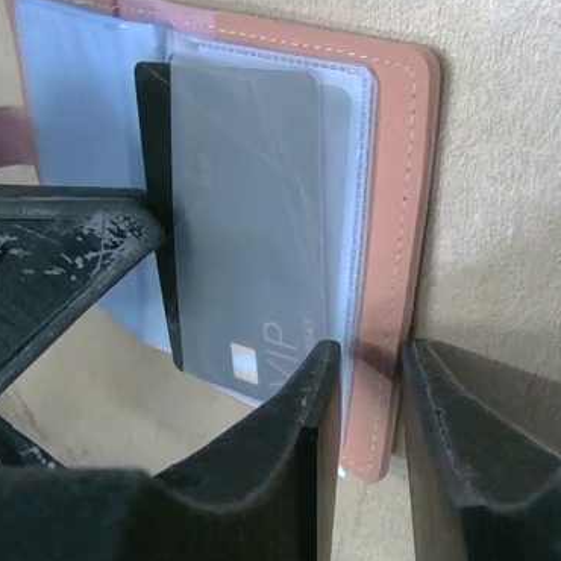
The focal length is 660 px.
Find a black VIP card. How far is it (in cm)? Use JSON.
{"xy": [231, 122], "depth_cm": 15.0}
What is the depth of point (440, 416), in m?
0.098
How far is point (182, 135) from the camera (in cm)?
15.9
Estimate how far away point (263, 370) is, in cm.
17.4
